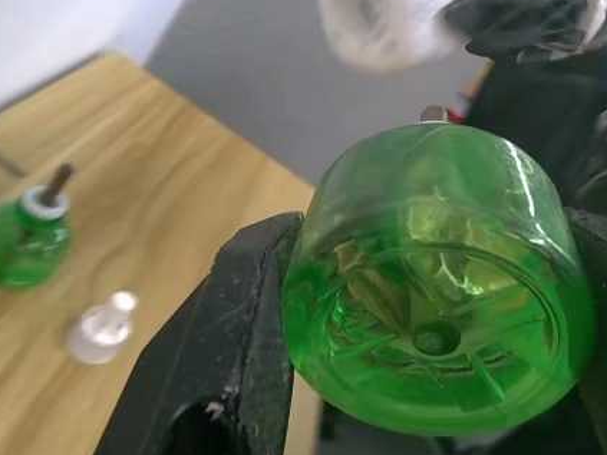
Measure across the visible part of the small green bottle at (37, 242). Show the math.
Real span ≈ 4.4 cm
Opposite edges: (13, 202), (54, 270)
Span in the image = √((54 - 13)² + (270 - 202)²) = 79 px
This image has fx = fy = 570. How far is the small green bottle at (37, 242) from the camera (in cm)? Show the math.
Depth = focal length · real span / span in the image = 570 · 4.4 / 79 = 31.7 cm
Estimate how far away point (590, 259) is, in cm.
8.1
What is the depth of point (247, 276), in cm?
7.4
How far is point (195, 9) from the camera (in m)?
0.76
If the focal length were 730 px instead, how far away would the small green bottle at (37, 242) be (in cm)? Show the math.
Depth = focal length · real span / span in the image = 730 · 4.4 / 79 = 40.7 cm
